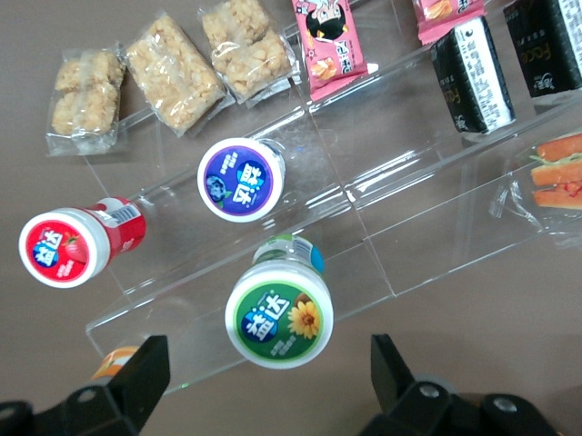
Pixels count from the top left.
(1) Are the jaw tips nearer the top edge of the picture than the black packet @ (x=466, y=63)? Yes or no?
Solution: No.
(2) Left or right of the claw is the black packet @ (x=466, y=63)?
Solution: Right.
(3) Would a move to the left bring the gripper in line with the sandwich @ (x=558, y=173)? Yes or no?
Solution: No.
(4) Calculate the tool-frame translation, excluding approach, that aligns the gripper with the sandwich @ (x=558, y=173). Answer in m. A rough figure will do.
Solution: Right by 0.17 m and up by 0.07 m.
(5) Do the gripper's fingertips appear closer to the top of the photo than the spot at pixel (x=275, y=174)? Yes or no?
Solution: No.
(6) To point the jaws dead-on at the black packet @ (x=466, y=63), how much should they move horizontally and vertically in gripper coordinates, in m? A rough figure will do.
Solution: Right by 0.12 m and up by 0.14 m.
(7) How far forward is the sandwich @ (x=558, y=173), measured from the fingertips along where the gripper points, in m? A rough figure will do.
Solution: 0.07 m.
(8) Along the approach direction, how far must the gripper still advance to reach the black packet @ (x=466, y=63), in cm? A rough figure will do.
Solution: 9 cm.
